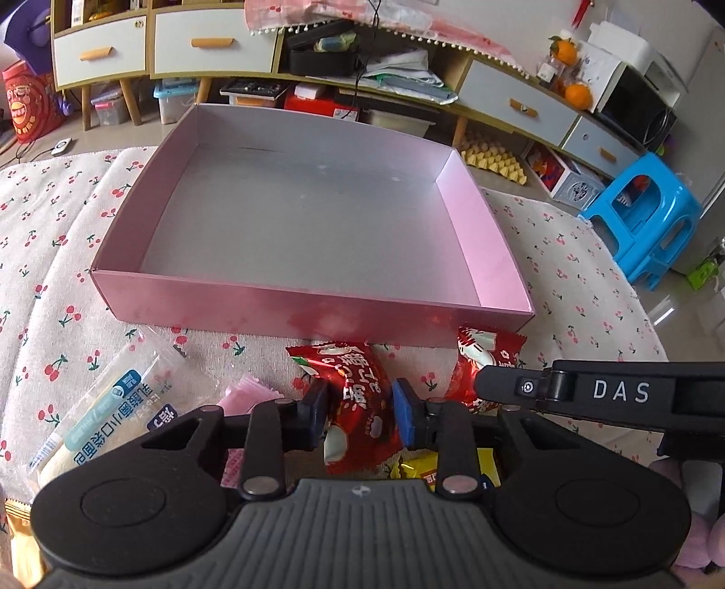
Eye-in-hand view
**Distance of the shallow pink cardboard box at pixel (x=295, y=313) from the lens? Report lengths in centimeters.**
16 cm

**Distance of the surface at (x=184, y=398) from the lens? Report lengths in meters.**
0.14 m

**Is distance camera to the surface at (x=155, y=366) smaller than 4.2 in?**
no

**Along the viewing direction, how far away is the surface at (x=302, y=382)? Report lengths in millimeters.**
170 mm

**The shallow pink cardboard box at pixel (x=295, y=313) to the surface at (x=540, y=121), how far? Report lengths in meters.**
1.16 m

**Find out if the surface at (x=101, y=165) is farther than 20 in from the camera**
no

